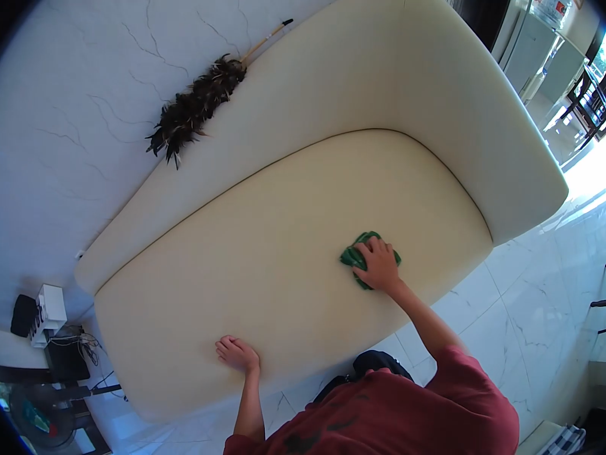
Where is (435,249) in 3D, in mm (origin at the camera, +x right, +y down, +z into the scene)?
(382, 62, 592)

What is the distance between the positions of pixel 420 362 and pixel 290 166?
3.274ft

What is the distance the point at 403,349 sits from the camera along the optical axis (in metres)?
0.881

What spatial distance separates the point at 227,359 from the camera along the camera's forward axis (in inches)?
21.61

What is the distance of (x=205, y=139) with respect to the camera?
596mm

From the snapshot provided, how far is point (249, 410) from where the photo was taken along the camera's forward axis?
0.411m

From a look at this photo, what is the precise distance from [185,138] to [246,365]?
64.6cm

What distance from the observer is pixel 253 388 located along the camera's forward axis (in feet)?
1.587

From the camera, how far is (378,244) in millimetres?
564

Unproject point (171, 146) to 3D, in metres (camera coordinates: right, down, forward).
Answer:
(-0.377, -0.232, 0.561)

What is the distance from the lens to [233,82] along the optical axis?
51.1 cm

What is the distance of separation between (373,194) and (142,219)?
76.9 cm

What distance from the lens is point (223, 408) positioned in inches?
22.66

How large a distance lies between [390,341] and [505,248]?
31.01 inches

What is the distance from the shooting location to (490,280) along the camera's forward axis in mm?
856

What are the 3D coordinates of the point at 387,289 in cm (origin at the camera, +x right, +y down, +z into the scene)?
(20.4, 14.9, 52.3)

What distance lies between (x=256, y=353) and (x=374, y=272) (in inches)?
15.26
